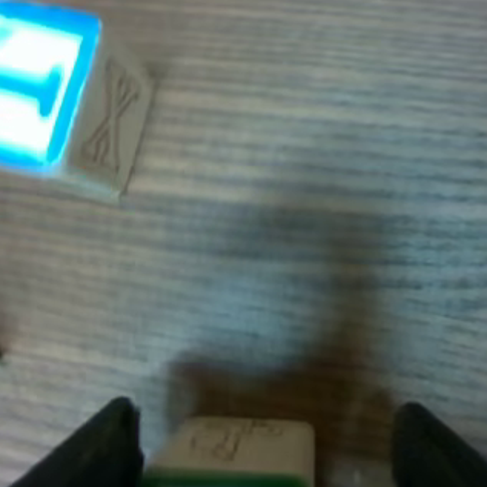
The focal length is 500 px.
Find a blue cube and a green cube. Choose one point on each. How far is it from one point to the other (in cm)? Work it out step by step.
Blue cube: at (23, 92), depth ≈ 9.1 cm
Green cube: at (229, 469), depth ≈ 7.8 cm
Offset in the image plane ≈ 7.4 cm
Depth offset = 9.1 - 7.8 = 1.3 cm
Straight-line distance = √(offset in the image plane² + depth offset²) = √(7.4² + 1.3²) = 7.5 cm
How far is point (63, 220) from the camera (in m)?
0.12
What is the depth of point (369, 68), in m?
0.12
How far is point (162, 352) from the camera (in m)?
0.12
